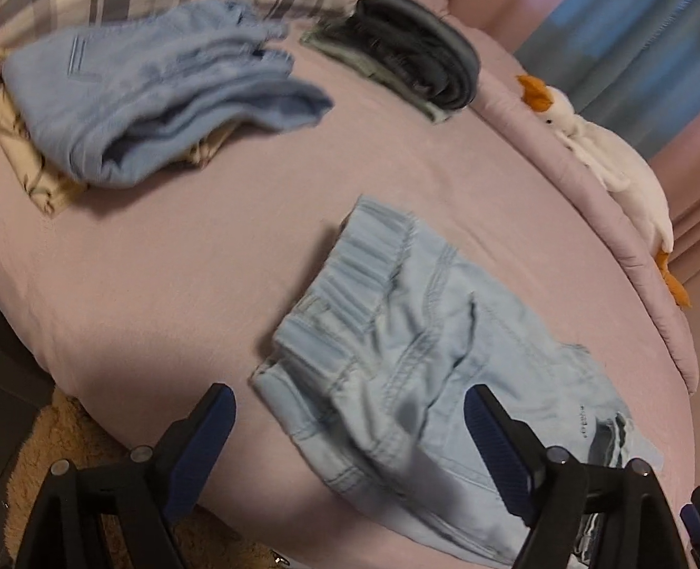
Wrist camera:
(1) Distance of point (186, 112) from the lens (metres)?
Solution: It's about 0.134 m away.
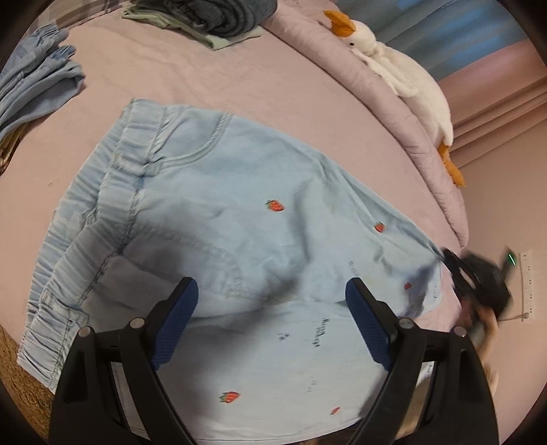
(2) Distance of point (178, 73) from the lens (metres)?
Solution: It's about 0.183 m away.
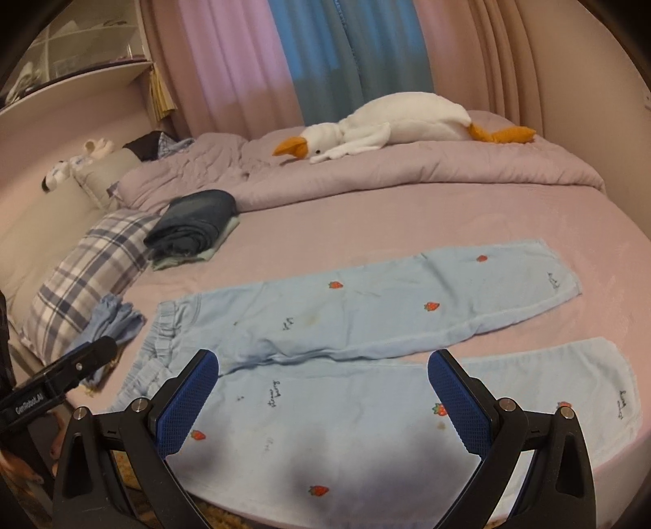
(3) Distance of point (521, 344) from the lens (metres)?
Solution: It's about 0.211 m away.
